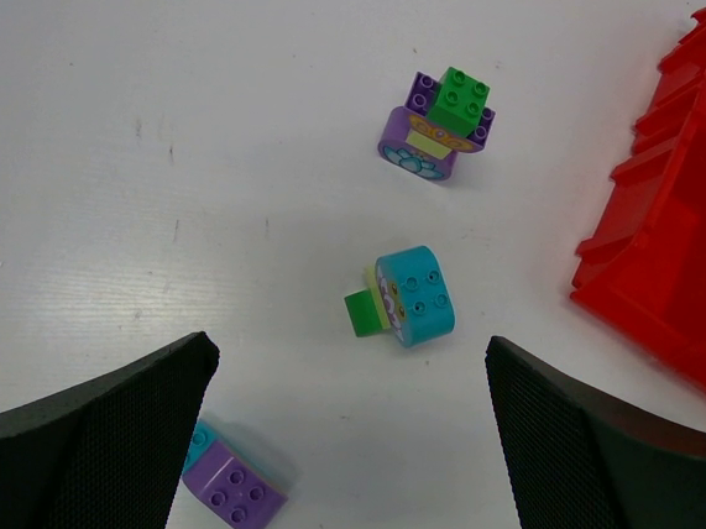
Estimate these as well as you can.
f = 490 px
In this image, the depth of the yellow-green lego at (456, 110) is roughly 31 centimeters.
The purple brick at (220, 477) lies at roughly 29 centimeters from the camera.
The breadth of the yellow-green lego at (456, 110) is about 3 centimeters.
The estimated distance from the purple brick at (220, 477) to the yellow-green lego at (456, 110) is 27 centimeters.
